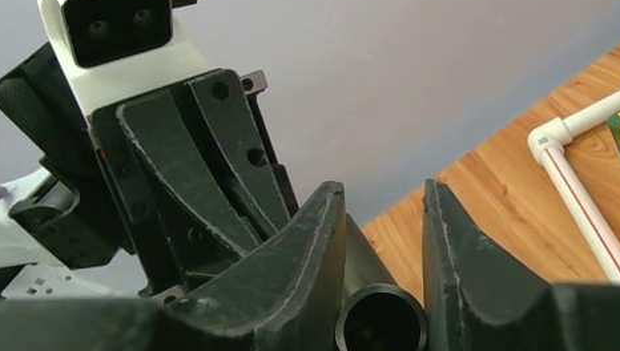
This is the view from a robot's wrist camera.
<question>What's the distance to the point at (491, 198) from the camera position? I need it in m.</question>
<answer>approximately 0.66 metres</answer>
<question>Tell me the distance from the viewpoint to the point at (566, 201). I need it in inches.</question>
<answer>approximately 22 inches</answer>
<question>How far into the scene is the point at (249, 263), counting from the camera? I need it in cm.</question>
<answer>approximately 10 centimetres</answer>
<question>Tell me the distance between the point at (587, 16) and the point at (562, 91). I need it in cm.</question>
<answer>approximately 13 centimetres</answer>
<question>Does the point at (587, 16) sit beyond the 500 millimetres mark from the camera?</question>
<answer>yes</answer>
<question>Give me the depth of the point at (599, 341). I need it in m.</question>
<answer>approximately 0.03 metres</answer>
